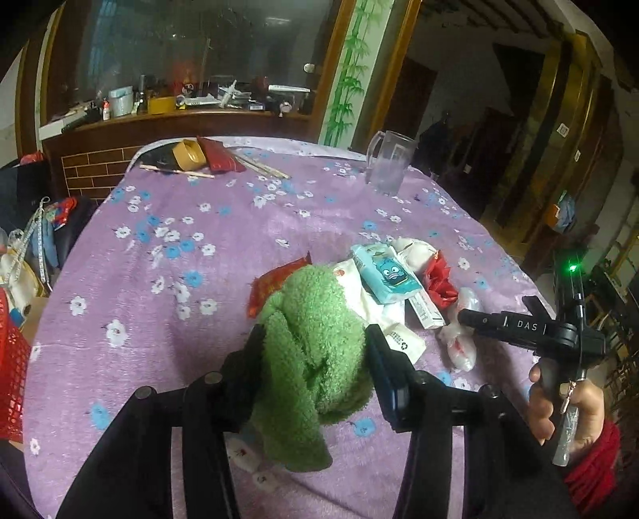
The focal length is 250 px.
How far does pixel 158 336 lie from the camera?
187 mm

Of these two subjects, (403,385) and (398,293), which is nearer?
(403,385)

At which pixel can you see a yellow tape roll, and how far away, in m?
(190, 154), 0.418 m

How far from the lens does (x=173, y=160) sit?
0.405 m

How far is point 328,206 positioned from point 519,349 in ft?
1.376

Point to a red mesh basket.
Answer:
[12, 379]

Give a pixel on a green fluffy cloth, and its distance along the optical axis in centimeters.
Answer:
[312, 331], 10.0 centimeters

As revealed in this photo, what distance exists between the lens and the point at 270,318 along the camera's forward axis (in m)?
0.108

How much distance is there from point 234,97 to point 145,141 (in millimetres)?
351

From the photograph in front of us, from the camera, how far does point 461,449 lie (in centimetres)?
15.6

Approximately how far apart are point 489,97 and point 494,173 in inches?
58.25

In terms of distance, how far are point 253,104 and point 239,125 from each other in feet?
0.301

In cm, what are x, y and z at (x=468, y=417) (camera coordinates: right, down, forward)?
(5.2, 5.2, 6.1)

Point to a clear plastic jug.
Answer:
(389, 164)

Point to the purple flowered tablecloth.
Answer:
(192,280)

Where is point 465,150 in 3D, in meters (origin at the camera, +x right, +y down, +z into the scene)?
(1.991, -1.555, 2.582)

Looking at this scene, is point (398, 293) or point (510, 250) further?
point (510, 250)

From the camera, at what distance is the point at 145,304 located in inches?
8.06

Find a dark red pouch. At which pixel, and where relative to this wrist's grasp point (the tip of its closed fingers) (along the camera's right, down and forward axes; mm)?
[218,158], offset (-214, -268, 332)

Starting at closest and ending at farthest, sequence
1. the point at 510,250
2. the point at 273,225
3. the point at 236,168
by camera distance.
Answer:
the point at 273,225, the point at 236,168, the point at 510,250

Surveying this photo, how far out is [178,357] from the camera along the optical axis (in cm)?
18.0

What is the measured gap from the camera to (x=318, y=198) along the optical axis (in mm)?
461

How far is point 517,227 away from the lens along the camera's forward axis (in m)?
1.507
